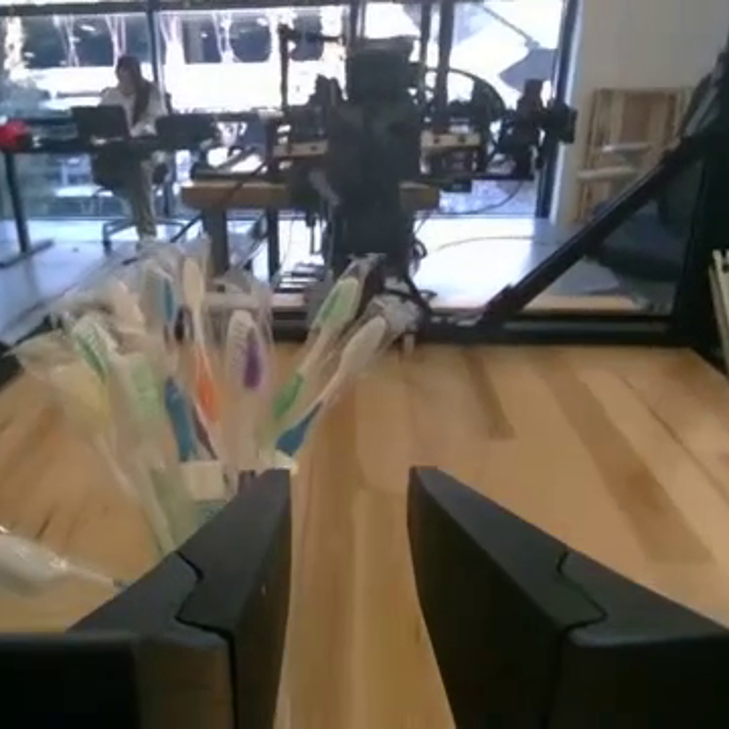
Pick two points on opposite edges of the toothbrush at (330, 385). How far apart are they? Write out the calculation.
Actual span ≈ 9.2 cm
Edges: (278, 451), (385, 318)
Apparent span = √((385 − 278)² + (451 − 318)²) = 171 px
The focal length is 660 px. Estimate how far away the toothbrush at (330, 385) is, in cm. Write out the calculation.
Distance = focal length × actual span / apparent span = 660 × 9.2 / 171 = 35.5 cm
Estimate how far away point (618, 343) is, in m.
0.730
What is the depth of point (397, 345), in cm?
74.0
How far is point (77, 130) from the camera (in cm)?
418.6
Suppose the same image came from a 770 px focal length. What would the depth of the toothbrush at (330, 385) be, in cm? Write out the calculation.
Distance = focal length × actual span / apparent span = 770 × 9.2 / 171 = 41.4 cm
